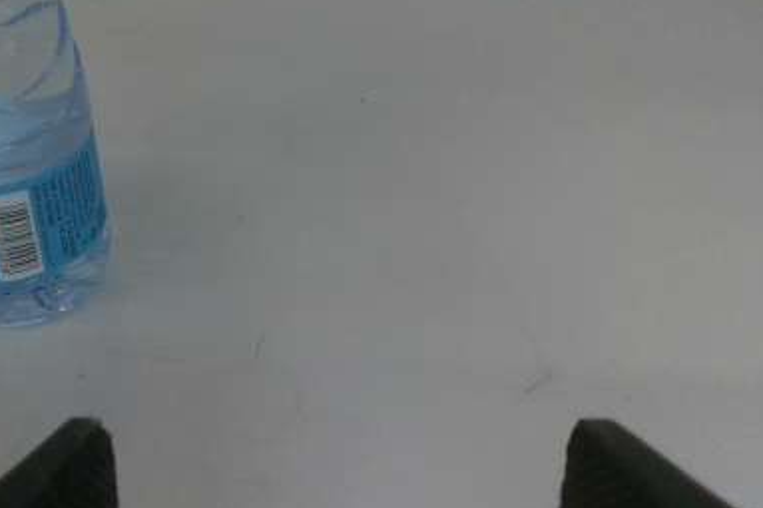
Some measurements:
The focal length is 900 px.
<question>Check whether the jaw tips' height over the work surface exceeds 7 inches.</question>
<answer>no</answer>
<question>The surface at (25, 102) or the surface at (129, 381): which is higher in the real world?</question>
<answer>the surface at (25, 102)</answer>
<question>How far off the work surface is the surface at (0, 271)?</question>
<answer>1.2 inches</answer>
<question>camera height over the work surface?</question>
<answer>8.3 inches</answer>
